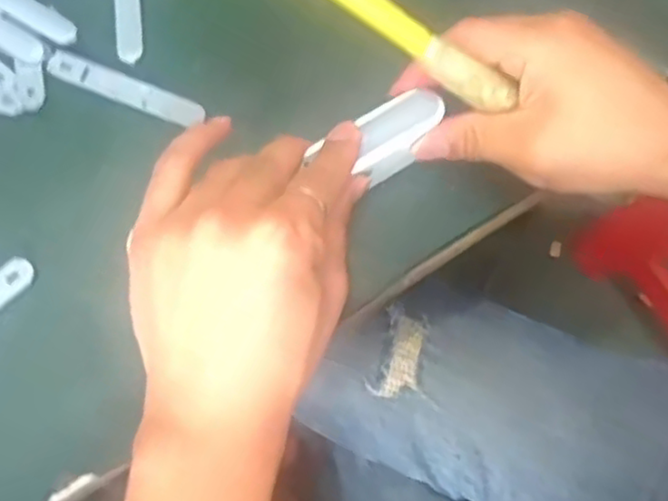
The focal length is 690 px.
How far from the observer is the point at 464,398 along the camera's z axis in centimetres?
43.4

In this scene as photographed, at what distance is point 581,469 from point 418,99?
9.55 inches

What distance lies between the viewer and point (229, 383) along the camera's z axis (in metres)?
0.269

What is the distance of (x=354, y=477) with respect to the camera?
497mm

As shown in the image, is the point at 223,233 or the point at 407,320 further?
the point at 407,320

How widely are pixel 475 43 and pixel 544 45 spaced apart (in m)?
0.031

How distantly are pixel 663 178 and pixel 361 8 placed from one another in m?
0.154

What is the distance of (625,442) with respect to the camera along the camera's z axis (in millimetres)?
418

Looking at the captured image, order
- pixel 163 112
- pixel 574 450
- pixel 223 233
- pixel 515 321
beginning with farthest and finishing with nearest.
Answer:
pixel 515 321, pixel 574 450, pixel 163 112, pixel 223 233

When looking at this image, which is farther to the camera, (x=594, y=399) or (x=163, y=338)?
(x=594, y=399)

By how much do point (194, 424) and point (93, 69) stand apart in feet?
0.722

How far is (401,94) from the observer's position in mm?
346

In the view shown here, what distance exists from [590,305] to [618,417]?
672 millimetres

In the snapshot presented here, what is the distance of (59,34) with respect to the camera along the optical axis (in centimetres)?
37.9

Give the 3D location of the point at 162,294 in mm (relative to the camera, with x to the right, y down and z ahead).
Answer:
(-68, 17, 275)

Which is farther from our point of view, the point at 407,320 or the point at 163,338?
the point at 407,320

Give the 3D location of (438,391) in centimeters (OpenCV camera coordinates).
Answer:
(6.4, 8.7, 43.6)

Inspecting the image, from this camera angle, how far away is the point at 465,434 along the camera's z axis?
43.3 centimetres

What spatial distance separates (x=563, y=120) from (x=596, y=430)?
20.4cm

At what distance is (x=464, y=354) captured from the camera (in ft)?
1.459

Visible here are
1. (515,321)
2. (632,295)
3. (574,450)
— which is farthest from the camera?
(632,295)

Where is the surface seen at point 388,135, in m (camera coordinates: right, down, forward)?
(0.027, -0.056, 0.337)

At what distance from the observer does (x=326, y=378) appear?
1.469 ft
